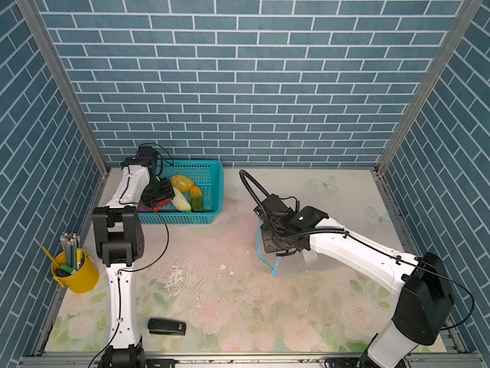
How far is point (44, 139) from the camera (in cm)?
86.9
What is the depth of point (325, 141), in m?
1.161
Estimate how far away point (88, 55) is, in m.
0.904
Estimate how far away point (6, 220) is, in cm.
71.9
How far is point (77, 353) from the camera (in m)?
0.802
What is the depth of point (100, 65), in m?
0.924
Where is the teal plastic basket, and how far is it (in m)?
(208, 175), 1.144 m
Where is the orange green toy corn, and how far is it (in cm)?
(196, 196), 108.3 cm
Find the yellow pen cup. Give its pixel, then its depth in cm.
(86, 279), 82.4 cm
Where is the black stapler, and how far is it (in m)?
(156, 326), 0.799 m
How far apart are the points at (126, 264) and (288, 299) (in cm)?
50.1
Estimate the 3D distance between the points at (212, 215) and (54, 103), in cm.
62.4
